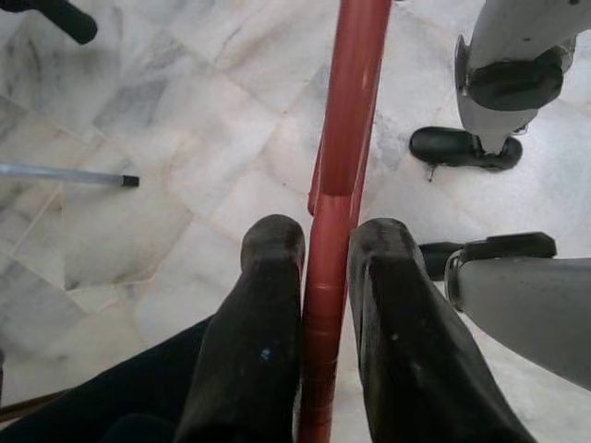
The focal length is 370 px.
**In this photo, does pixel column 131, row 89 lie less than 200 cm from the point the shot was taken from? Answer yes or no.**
Yes.

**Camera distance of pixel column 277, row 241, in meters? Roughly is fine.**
About 0.09 m.

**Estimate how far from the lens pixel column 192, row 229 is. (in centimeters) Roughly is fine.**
About 75 cm.

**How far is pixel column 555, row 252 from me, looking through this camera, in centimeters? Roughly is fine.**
About 31 cm.

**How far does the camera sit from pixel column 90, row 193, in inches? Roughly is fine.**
About 32 in.

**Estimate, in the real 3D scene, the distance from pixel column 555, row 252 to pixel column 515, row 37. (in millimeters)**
About 176 mm.

